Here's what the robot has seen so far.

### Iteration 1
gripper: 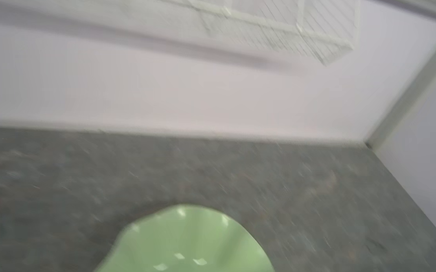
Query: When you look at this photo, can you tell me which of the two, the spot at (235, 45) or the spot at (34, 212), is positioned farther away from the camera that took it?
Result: The more distant is the spot at (235, 45).
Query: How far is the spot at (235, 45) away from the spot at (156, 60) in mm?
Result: The distance is about 160 mm.
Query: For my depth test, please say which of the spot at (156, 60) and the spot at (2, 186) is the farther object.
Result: That's the spot at (156, 60).

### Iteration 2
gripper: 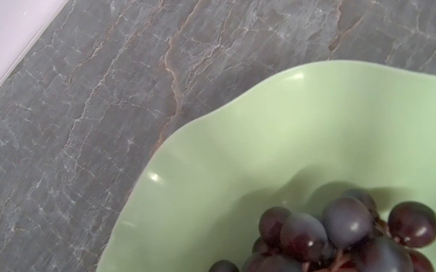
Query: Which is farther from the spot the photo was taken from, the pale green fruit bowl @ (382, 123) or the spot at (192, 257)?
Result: The spot at (192, 257) is the farther one.
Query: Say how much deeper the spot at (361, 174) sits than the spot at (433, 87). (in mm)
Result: The spot at (361, 174) is farther by 38 mm.
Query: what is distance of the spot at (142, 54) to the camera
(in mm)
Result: I'd say 224 mm.
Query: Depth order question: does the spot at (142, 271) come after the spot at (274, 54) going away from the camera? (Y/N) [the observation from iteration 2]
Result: N

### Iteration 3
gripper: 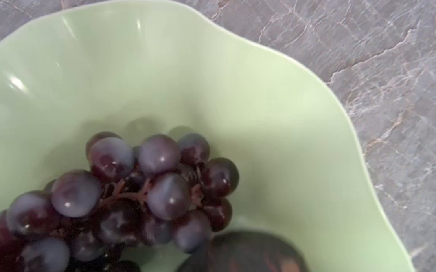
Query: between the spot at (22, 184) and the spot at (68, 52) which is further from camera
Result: The spot at (22, 184) is the farther one.
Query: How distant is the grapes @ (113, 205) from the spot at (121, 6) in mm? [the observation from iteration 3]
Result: Best guess: 81 mm.

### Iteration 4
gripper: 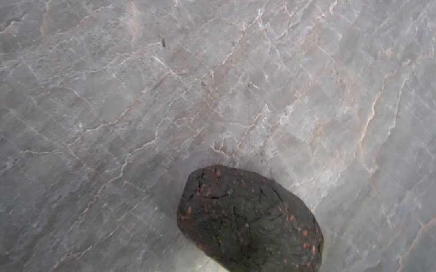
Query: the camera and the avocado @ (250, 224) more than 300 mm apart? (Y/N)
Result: N
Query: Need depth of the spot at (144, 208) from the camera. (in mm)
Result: Somewhere near 157 mm.
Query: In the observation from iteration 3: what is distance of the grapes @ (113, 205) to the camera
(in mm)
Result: It's 121 mm away.
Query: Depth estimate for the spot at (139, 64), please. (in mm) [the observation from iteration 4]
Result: Depth: 173 mm.
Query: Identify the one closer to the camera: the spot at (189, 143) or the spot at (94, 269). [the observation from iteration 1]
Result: The spot at (94, 269) sits closer.
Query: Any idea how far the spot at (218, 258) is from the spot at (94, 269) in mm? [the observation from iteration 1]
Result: Around 172 mm.
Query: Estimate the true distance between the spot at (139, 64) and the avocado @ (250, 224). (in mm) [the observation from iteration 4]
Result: 115 mm
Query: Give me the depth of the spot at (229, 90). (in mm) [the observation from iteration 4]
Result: I'd estimate 185 mm.
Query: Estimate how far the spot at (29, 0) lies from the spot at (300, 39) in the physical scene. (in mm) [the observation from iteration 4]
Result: Just about 182 mm.
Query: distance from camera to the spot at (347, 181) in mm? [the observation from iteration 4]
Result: It's roughly 195 mm from the lens.
